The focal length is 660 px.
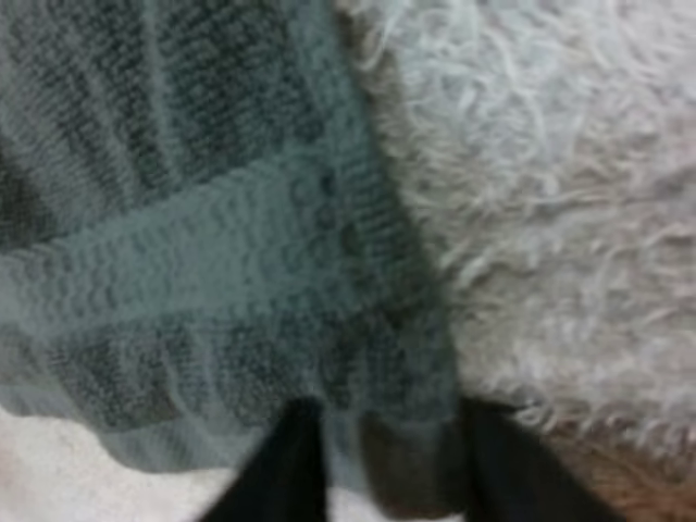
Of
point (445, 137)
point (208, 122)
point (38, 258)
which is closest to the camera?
point (445, 137)

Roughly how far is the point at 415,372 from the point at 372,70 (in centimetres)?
5.2

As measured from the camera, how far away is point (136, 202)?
150 millimetres

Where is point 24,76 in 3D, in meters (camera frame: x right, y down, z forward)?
(-0.073, -0.043, 0.148)

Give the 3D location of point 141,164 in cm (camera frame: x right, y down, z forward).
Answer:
(-4.6, -2.3, 14.2)

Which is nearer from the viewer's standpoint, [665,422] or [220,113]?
[665,422]

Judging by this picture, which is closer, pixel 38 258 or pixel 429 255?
pixel 429 255

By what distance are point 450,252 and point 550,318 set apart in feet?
0.07

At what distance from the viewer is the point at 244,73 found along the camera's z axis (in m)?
0.11

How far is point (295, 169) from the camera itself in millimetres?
116

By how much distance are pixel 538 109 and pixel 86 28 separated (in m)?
0.09

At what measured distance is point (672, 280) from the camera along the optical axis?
0.09 meters

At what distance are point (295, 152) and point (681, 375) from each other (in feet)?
0.23

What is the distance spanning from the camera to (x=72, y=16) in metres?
0.13

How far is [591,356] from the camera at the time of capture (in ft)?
0.33

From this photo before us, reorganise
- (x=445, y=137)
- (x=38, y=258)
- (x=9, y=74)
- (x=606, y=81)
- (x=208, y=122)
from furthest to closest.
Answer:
1. (x=38, y=258)
2. (x=9, y=74)
3. (x=208, y=122)
4. (x=445, y=137)
5. (x=606, y=81)

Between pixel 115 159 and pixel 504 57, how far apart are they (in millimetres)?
94

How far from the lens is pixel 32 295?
0.615ft

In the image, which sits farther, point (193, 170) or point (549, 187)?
point (193, 170)

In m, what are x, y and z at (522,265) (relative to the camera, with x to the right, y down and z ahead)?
(0.025, -0.001, 0.100)

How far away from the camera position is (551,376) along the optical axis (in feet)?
0.36

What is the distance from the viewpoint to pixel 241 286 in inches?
5.33

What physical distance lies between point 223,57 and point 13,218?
9.9 cm
